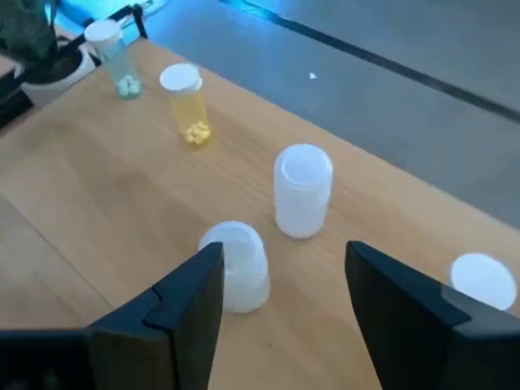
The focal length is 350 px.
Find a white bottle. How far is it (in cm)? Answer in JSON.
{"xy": [304, 163], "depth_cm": 19.1}
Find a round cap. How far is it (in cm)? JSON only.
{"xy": [482, 280], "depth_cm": 15.3}
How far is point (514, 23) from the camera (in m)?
1.865
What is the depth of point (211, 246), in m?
0.102
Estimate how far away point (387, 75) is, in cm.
171.3
